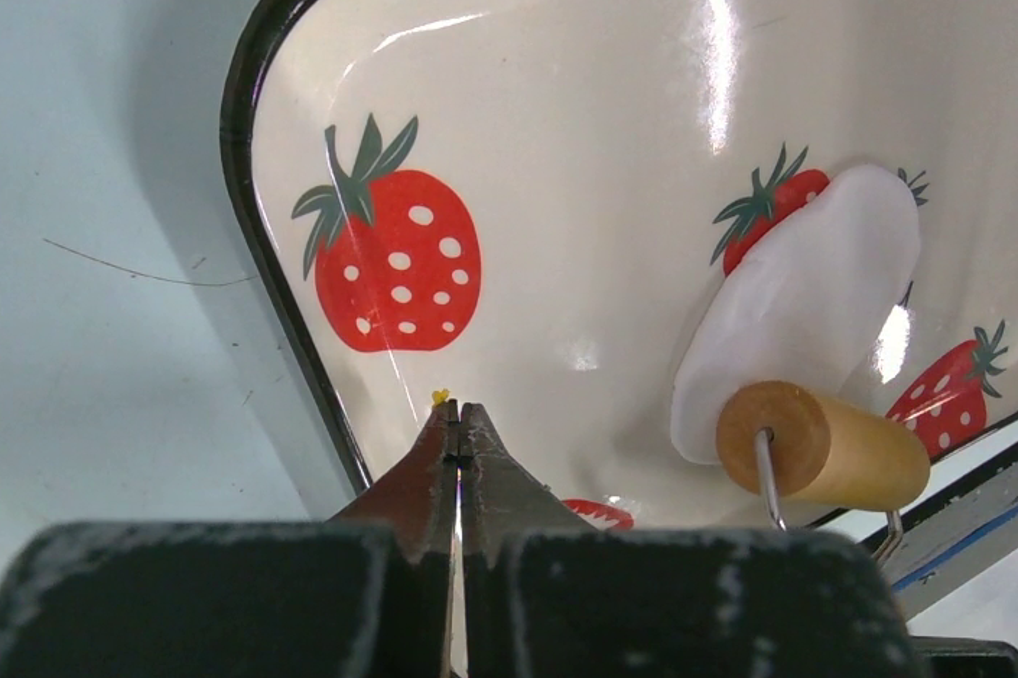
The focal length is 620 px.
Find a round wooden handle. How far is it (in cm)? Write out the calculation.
Location: (848, 458)
Edge pixels: (814, 501), (832, 398)
Size in pixels = sqrt((832 - 814)**2 + (501 - 398)**2) = 105 px
Real size ~ 3.6 cm
Depth = focal length * real size / size in pixels = 620 * 3.6 / 105 = 21.3 cm
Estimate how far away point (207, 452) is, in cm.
16.6
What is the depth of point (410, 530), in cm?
7.5
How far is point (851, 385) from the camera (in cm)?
26.6
